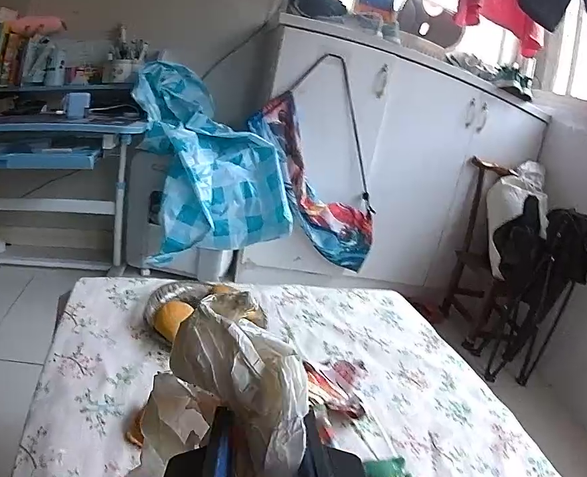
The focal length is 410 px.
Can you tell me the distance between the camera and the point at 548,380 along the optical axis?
50.65 inches

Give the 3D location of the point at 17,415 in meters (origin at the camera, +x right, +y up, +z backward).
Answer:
(-0.625, -0.377, -0.717)

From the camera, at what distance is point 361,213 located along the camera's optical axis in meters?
1.473

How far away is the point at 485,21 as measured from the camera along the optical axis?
66.50 inches

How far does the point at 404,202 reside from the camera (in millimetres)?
1534

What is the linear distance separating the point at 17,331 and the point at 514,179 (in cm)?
179.9

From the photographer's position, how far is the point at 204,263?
1.380 meters

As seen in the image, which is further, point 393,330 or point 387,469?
point 393,330

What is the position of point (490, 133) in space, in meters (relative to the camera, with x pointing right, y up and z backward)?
(0.793, 0.453, -1.507)

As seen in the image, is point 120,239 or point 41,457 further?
point 120,239

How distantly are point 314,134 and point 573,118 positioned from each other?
3.650 feet

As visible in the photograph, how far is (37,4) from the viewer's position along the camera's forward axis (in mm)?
1172

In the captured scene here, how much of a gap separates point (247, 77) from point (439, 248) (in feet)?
3.309

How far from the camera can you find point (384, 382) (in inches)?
17.73

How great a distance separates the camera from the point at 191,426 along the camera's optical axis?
0.409 feet

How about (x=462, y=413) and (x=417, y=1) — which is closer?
(x=462, y=413)

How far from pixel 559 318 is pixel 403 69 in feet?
3.467
